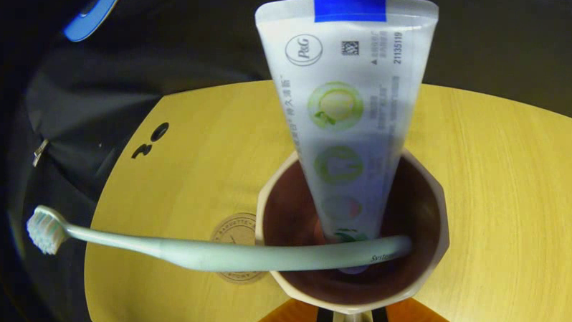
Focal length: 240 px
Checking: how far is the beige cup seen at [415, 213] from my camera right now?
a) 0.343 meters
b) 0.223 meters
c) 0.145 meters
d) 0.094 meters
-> d
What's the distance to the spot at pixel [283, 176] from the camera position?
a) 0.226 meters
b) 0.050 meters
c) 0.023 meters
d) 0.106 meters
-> d
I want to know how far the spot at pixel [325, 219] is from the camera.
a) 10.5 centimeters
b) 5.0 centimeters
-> a
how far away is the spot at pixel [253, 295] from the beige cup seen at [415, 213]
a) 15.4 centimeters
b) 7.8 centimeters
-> a
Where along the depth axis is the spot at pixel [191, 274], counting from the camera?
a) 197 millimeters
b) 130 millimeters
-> a
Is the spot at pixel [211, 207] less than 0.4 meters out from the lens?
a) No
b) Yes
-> b
